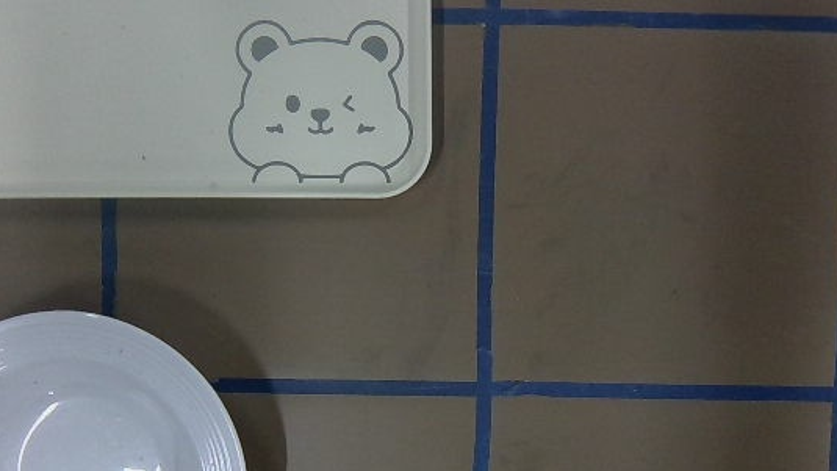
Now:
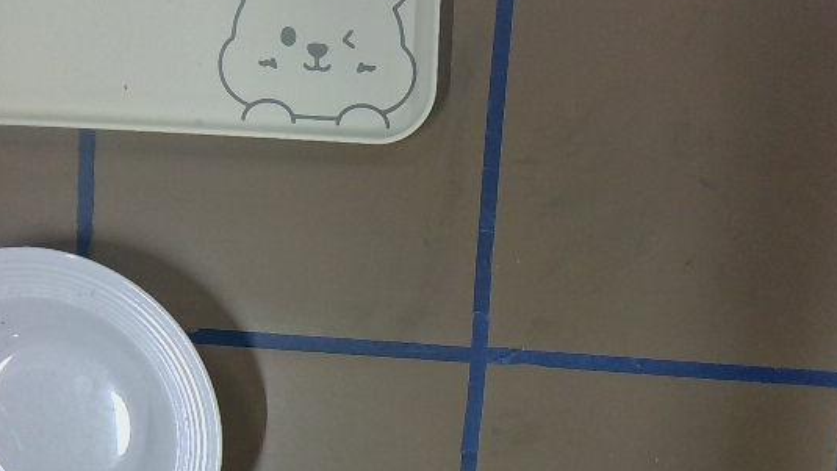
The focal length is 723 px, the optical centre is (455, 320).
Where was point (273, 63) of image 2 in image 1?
[279, 128]
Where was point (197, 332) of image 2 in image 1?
[220, 381]
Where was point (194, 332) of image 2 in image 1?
[217, 381]
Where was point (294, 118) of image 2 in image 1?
[301, 178]
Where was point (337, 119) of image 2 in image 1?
[341, 177]
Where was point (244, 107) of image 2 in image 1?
[255, 170]
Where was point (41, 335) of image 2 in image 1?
[72, 392]
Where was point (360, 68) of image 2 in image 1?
[360, 129]
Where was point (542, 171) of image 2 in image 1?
[533, 214]
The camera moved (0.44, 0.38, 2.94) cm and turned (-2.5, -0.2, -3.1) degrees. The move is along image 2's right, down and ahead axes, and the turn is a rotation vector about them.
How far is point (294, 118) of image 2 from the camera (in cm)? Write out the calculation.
Same point in image 1: (301, 178)
Lens distortion: small
Without the rotation = (301, 178) rotated by (2.5, 0.2, 3.1) degrees = (311, 137)
Parallax in y = 137 - 118 = 19 px
Pixels from centre = 137 - 320 = -183 px
Depth = (focal length × move down - pixels from centre × move ahead) / parallax = (723 × 0.38 - (-183) × 2.94) / 19 = (274.74 - (-538.02)) / 19 = 812.76 / 19 = 42.8 cm
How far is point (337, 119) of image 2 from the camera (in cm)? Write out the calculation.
Same point in image 1: (341, 177)
Lens distortion: small
Without the rotation = (341, 177) rotated by (2.5, 0.2, 3.1) degrees = (351, 138)
Parallax in y = 138 - 119 = 19 px
Pixels from centre = 138 - 320 = -182 px
Depth = (focal length × move down - pixels from centre × move ahead) / parallax = (723 × 0.38 - (-182) × 2.94) / 19 = (274.74 - (-535.08)) / 19 = 809.82 / 19 = 42.6 cm
